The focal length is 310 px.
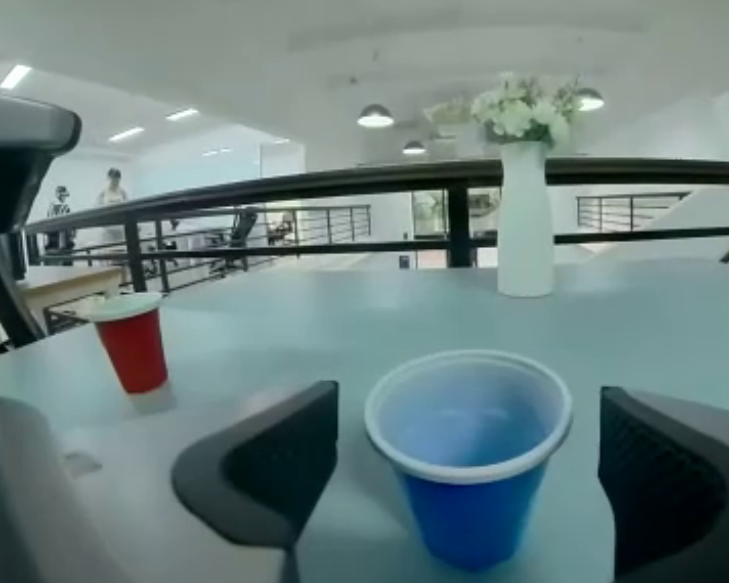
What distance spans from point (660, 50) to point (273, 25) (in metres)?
5.44

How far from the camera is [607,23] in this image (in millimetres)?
2359

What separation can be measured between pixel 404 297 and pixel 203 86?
435.0 cm

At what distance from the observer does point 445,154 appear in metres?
6.28

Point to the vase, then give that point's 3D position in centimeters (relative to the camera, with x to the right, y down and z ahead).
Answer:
(527, 230), at (24.2, -9.0, 41.5)

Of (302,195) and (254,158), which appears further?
(254,158)

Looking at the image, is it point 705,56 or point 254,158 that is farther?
point 254,158

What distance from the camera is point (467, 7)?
2853 mm

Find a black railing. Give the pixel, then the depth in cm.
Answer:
(668, 166), 55.9 cm

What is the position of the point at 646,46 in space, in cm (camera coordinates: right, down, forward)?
(377.7, -350.1, 230.8)

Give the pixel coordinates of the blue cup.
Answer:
(469, 455)

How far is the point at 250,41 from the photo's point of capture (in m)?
3.48

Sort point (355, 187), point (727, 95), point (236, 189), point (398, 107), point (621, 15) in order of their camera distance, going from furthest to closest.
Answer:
point (398, 107)
point (621, 15)
point (727, 95)
point (236, 189)
point (355, 187)

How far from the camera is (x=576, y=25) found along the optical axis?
2616 mm

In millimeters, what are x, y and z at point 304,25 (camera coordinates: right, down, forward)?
(-1097, -3561, 3508)

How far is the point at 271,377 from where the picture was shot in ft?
1.04

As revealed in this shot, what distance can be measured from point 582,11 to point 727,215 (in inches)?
129.40

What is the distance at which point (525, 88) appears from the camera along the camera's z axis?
1.092 ft

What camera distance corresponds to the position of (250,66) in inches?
148.21

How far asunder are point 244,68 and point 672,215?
5.30 meters
